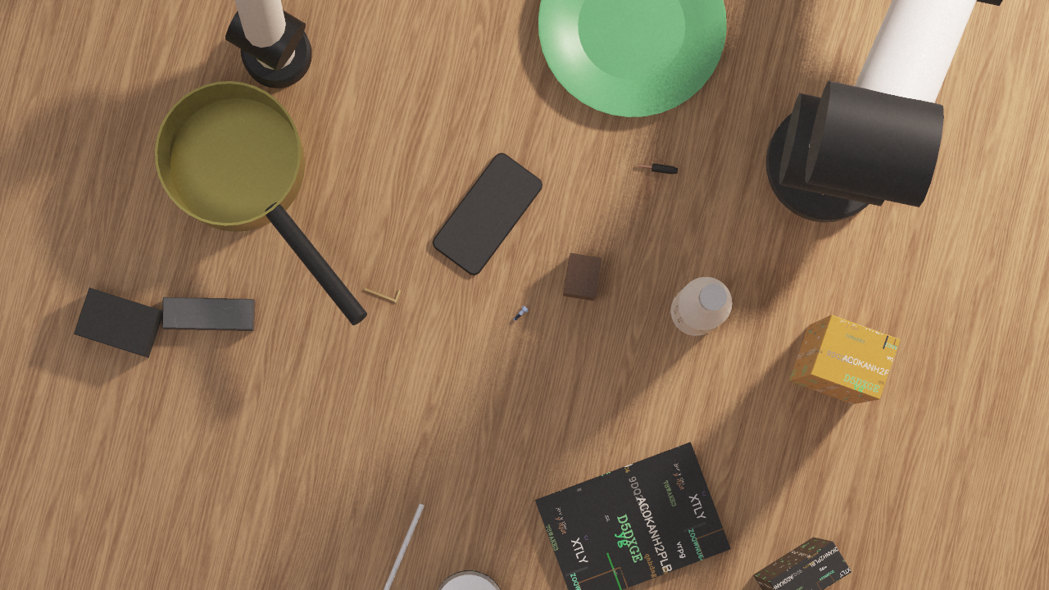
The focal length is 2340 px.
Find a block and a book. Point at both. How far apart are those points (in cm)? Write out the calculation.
Block: pixel (582, 276), depth ≈ 276.7 cm
Book: pixel (633, 523), depth ≈ 277.9 cm
Difference in the image plane ≈ 30.0 cm
Depth difference = 277.9 − 276.7 = 1.2 cm
Distance = √(difference in the image plane² + depth difference²) = √(30.0² + 1.2²) = 30.0 cm
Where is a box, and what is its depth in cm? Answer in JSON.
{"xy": [805, 568], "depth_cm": 262.7}
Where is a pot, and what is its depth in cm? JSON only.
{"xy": [241, 170], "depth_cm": 281.4}
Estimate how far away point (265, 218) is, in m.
2.748
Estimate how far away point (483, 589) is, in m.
2.750
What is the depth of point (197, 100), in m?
2.771
